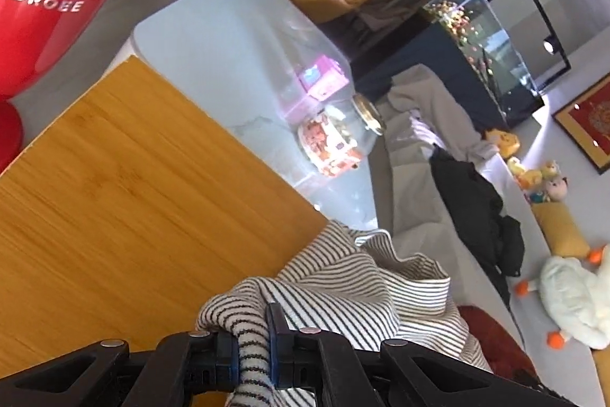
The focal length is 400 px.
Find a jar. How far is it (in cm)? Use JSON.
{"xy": [338, 137], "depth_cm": 67.2}
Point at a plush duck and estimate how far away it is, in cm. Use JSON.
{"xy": [580, 298], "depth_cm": 116.2}
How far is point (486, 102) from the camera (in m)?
2.19
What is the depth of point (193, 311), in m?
0.21
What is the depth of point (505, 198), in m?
1.84
